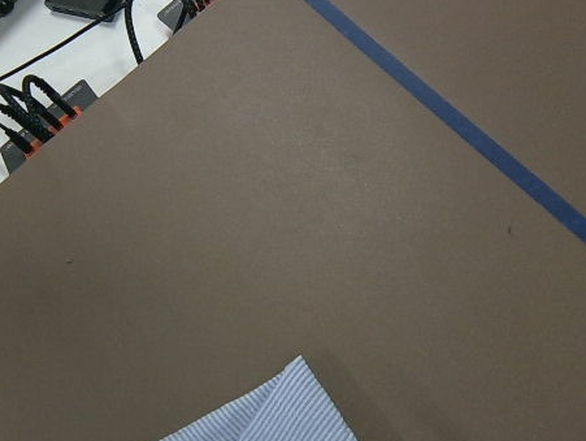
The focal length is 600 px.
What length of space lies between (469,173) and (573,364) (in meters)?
0.107

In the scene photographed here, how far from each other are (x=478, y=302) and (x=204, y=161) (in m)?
0.173

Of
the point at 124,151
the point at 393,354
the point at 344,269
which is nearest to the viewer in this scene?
the point at 393,354

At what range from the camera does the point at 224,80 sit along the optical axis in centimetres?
37.3

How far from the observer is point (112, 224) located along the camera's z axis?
0.354m

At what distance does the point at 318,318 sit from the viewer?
1.009 ft

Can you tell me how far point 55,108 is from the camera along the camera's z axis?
50.9 cm

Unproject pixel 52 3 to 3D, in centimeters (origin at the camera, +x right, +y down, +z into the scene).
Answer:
(-22.1, -20.0, 55.6)

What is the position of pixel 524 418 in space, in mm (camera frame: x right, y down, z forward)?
(105, 90, 271)

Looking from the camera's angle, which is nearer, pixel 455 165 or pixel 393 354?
pixel 393 354

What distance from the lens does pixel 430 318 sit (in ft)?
0.970

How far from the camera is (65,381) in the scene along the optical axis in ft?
1.067

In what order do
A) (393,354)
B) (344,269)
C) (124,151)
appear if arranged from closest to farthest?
(393,354)
(344,269)
(124,151)

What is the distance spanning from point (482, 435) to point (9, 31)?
53.7 cm

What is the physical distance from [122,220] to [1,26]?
0.335 meters

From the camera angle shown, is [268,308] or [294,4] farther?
[294,4]

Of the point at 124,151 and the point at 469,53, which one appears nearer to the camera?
the point at 469,53

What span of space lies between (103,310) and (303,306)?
0.378 feet

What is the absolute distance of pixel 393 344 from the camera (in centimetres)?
29.5

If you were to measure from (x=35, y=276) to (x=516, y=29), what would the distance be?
311 millimetres

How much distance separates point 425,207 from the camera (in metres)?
0.317

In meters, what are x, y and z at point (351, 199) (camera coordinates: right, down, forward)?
(0.032, -0.011, 0.327)

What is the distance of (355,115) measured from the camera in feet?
1.132
